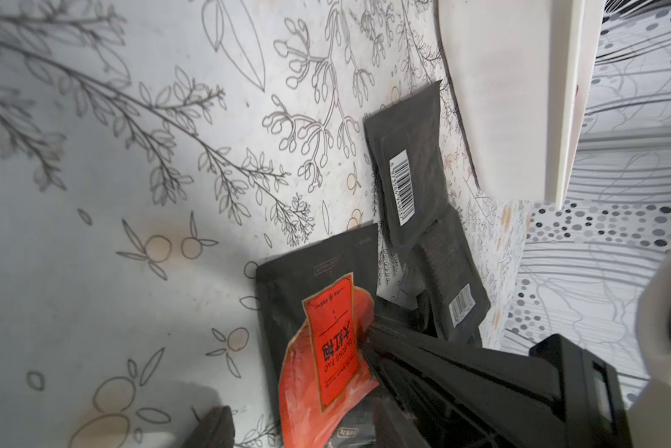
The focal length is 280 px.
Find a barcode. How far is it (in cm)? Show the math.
Position in the image: (399, 162)
Opposite edges: (397, 154), (406, 220)
Size in the image = √((406 - 397)² + (220 - 154)²) = 67 px
Real size ≈ 3.5 cm
Depth = focal length × real size / size in the image = 280 × 3.5 / 67 = 14.6 cm
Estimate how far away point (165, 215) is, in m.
0.075
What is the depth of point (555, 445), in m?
0.100
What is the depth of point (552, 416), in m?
0.107
